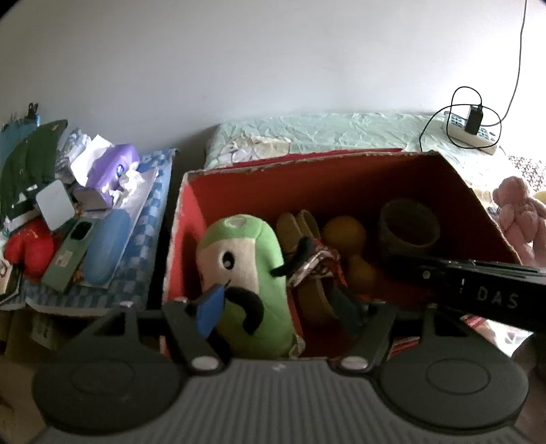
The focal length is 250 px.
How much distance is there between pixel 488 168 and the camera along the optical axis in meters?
0.435

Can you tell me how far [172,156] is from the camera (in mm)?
526

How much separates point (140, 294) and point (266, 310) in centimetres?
24.6

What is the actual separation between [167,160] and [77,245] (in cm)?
27.1

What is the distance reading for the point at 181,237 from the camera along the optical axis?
0.662 feet

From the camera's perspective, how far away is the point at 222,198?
0.883 ft

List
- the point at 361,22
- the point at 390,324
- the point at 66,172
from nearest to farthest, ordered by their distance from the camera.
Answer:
the point at 390,324
the point at 66,172
the point at 361,22

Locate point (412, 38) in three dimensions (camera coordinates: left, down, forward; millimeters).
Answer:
(-322, -462, 431)

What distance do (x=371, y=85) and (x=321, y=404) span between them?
67.2 centimetres

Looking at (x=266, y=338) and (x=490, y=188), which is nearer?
(x=266, y=338)

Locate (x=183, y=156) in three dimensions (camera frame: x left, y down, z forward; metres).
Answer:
(0.273, -0.196, 0.659)

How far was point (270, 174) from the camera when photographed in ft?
0.827

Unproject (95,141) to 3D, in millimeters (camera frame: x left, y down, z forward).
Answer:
(423, -193, 440)

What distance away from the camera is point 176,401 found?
0.042 m

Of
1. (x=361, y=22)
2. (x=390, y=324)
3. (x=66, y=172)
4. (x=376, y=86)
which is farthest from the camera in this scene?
(x=376, y=86)

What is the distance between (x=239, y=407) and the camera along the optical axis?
0.142 feet

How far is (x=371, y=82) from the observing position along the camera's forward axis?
1.753 feet

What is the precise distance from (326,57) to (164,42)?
37.3cm

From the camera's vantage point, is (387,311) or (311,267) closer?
(387,311)

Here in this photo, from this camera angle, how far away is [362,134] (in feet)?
1.715

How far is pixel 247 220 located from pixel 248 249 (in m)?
0.028

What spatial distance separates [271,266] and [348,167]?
0.141 metres

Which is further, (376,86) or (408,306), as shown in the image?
(376,86)
